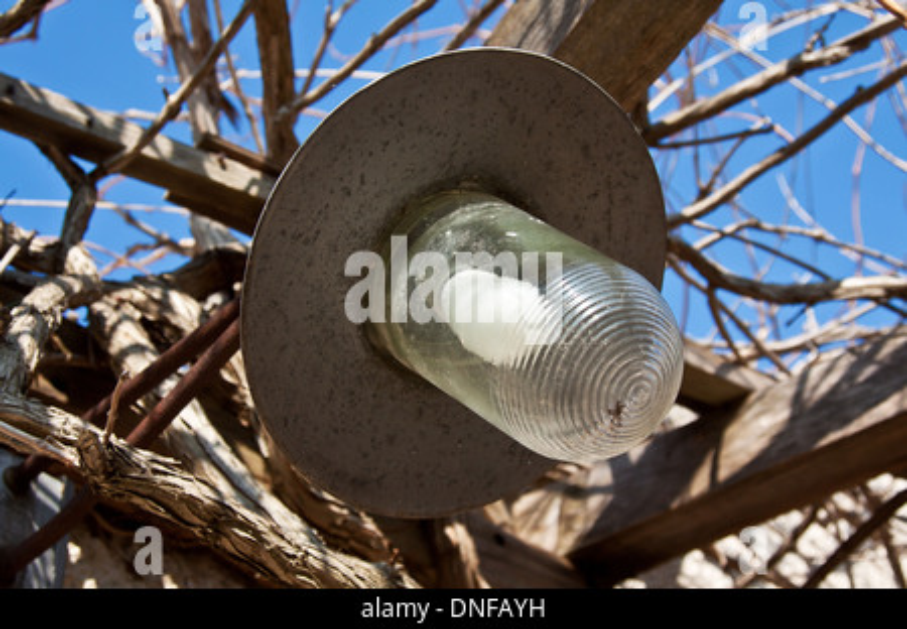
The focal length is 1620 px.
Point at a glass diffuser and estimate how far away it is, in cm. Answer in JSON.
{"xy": [527, 327], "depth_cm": 84.9}
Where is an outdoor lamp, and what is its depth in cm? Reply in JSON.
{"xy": [460, 287], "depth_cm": 91.4}
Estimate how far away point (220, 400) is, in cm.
136.5
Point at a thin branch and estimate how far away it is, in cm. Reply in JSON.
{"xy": [768, 79], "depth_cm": 145.8}
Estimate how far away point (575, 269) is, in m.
0.865
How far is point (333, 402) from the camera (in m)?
0.988
